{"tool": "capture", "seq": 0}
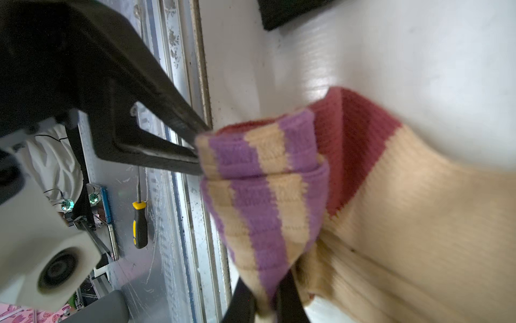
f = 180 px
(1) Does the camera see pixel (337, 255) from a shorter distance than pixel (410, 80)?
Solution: No.
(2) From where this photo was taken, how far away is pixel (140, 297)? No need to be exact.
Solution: ~34 cm.
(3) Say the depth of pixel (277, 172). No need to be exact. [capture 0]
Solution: ~6 cm.
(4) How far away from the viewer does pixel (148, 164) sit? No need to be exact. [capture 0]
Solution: ~10 cm.
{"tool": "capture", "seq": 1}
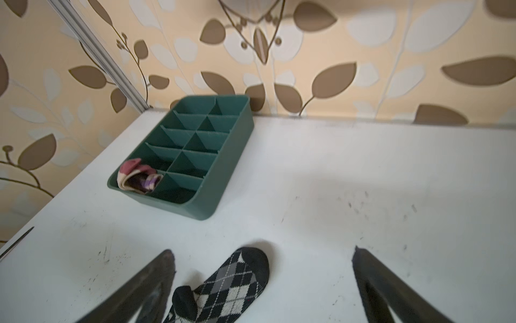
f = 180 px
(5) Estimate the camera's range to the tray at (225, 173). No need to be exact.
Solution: ~40 cm.
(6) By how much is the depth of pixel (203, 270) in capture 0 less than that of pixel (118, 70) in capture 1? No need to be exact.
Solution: 50 cm.
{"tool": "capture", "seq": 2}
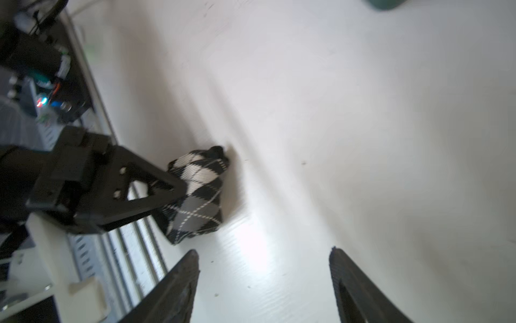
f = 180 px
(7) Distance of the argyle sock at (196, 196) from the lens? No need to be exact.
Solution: ~19 cm.
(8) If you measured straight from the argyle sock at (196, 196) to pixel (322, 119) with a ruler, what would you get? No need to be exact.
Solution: ~16 cm.
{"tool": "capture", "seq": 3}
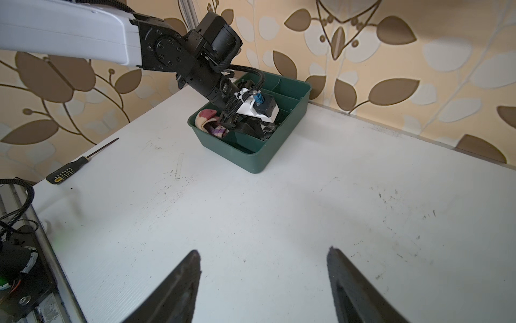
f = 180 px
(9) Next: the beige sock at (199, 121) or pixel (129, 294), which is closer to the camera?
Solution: Pixel (129, 294).
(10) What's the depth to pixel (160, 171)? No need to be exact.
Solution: ~50 cm.
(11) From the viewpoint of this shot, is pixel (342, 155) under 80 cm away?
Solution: Yes.
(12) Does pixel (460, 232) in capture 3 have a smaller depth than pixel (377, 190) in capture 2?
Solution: No.
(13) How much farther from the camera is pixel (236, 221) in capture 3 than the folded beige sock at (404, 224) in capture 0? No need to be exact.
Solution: 32 cm.
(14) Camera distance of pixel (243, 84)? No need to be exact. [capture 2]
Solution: ~25 cm.
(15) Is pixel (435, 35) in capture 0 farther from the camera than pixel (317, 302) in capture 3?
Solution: No.
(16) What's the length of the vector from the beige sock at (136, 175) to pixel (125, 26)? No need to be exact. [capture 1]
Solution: ~44 cm.
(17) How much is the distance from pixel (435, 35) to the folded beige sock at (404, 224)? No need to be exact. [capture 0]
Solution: ~6 cm.
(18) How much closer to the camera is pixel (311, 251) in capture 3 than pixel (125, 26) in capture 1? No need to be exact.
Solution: 19 cm.
